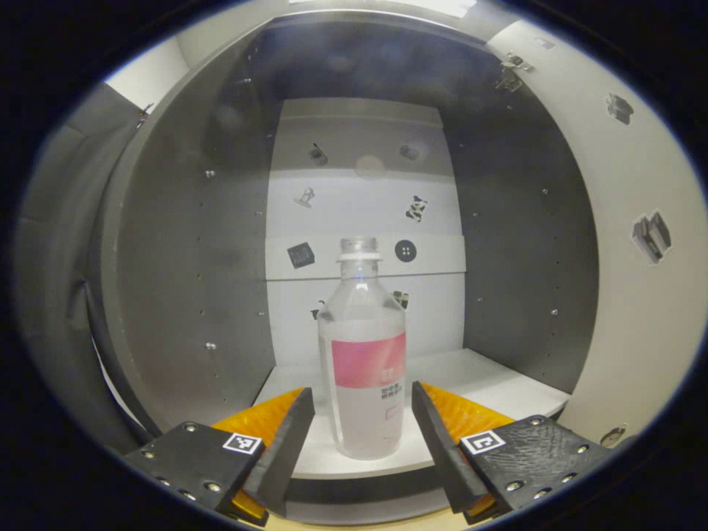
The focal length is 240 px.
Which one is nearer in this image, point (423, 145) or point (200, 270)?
point (200, 270)

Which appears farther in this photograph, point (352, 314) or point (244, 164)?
point (244, 164)

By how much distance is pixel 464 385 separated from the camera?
0.27m

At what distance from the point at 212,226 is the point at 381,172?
360 millimetres

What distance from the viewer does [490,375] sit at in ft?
0.94

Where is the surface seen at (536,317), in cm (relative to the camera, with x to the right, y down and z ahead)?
(25.1, 8.1, 24.7)

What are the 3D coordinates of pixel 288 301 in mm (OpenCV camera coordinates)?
(-120, 74, 415)

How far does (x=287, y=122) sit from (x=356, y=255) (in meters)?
0.49

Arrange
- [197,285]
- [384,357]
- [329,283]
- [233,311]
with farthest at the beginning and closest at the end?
[329,283] > [233,311] > [197,285] > [384,357]

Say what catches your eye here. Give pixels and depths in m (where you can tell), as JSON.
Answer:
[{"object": "bottle", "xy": [366, 353], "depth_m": 0.137}, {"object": "open cabinet door", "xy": [637, 294]}]

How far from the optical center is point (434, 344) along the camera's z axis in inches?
17.06

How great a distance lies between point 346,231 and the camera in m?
0.43

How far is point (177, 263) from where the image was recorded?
0.455ft

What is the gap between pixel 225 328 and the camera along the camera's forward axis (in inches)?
8.44

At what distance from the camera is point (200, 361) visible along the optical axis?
15.0 centimetres

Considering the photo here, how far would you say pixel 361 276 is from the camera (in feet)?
0.52

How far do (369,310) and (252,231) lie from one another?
0.867 feet

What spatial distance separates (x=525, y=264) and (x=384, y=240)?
0.829 ft
